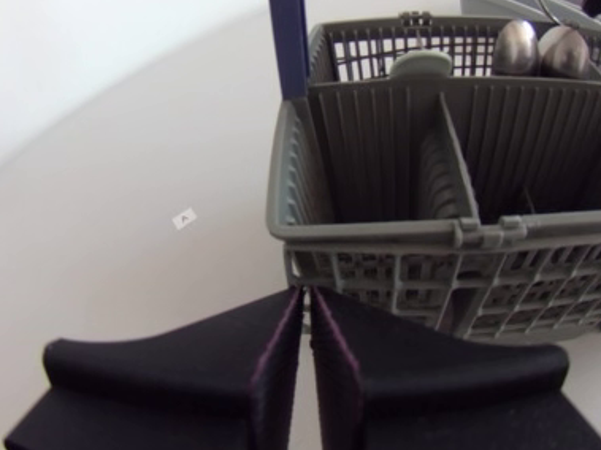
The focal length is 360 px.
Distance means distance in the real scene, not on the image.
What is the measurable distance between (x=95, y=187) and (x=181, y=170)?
0.105 metres

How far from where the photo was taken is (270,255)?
237 mm

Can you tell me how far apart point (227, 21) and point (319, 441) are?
25.06 inches

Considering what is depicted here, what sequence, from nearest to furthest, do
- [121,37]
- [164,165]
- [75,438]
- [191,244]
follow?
[75,438] < [191,244] < [164,165] < [121,37]

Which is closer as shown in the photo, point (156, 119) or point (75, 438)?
point (75, 438)

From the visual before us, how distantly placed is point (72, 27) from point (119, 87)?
0.435 feet

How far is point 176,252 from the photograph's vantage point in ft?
0.838

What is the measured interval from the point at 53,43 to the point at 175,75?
8.60 inches

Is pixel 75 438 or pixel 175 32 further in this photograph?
pixel 175 32

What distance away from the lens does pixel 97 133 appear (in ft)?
1.332

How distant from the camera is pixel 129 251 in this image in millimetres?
265

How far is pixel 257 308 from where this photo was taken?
0.081 m

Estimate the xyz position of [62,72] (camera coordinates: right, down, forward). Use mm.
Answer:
(-379, -234, 440)

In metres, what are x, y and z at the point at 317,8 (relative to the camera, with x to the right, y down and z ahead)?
(0.029, -0.366, 0.532)

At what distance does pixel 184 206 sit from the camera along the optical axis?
0.934 ft

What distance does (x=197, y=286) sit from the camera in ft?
0.767

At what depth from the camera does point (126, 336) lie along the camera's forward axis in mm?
217

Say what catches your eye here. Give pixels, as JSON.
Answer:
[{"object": "spoons", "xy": [519, 48]}, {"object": "basket wall", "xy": [511, 249]}]
